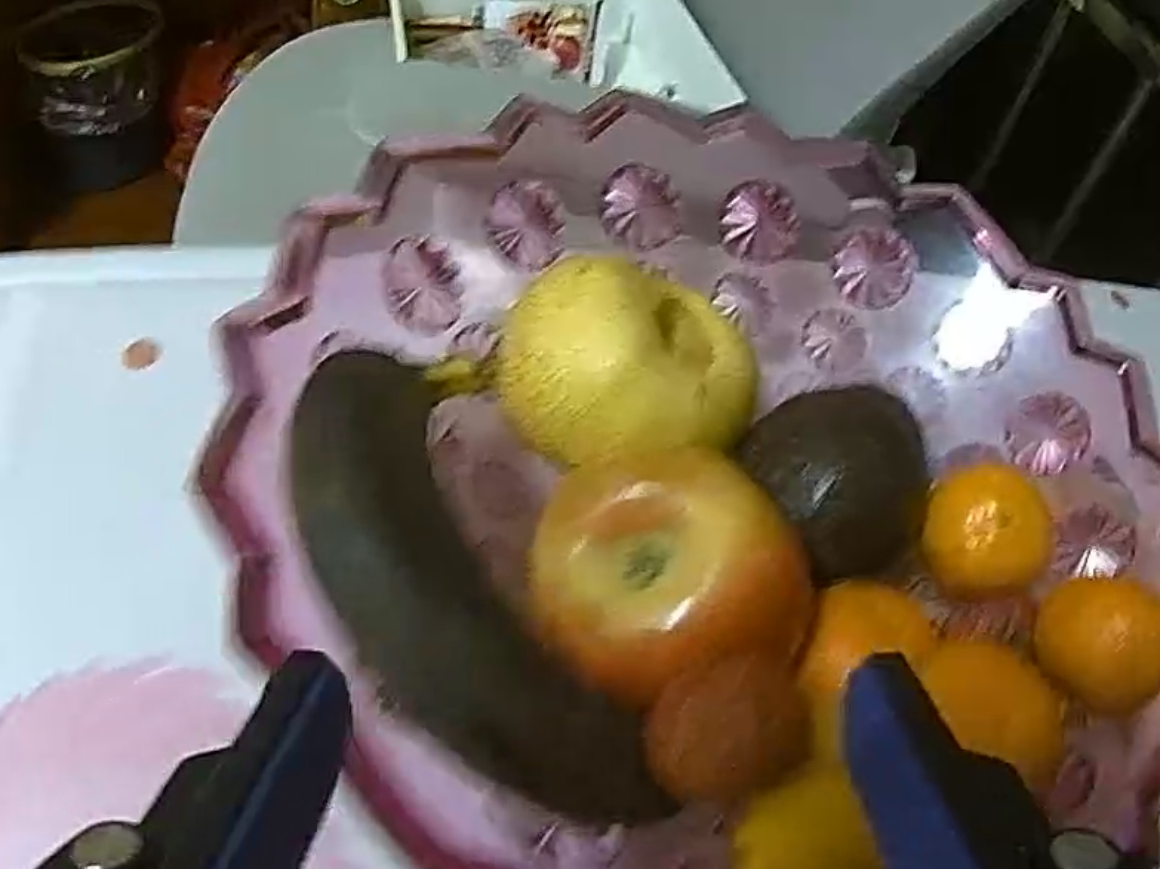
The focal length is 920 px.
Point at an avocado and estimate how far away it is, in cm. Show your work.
Location: (833, 480)
Edge pixels: (798, 395), (903, 557)
Span in pixels = √((903 − 798)² + (557 − 395)²) = 193 px
Actual span ≈ 5.3 cm
Distance = focal length × actual span ÷ span in pixels = 920 × 5.3 ÷ 193 = 25.3 cm
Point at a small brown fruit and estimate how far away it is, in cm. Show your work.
Location: (725, 723)
Edge pixels: (649, 765), (808, 704)
Span in pixels = √((808 − 649)² + (765 − 704)²) = 170 px
Actual span ≈ 3.4 cm
Distance = focal length × actual span ÷ span in pixels = 920 × 3.4 ÷ 170 = 18.4 cm
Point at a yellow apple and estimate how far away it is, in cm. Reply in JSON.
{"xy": [627, 360], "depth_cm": 22.5}
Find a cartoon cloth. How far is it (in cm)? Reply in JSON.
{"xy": [27, 472], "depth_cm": 24.4}
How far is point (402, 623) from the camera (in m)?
0.164
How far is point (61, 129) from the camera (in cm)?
113.0
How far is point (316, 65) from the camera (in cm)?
74.5
